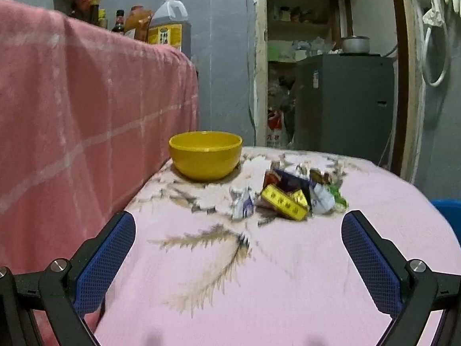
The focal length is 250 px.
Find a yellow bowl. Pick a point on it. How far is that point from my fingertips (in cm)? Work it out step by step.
Where the fingertips would meet: at (235, 206), depth ≈ 13.1 cm
Yellow bowl: at (202, 155), depth ≈ 39.3 cm
Ahead = object depth - fingertip depth = 39.3 - 13.1 = 26.2 cm
Right of the fingertips ≈ -5.3 cm
Down from the fingertips ≈ -1.5 cm
Total distance = sqrt(ahead^2 + right^2 + down^2) = sqrt(26.2^2 + (-5.3)^2 + (-1.5)^2) = 26.8 cm
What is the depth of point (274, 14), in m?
1.942
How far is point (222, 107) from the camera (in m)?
0.872
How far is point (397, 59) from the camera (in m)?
1.153
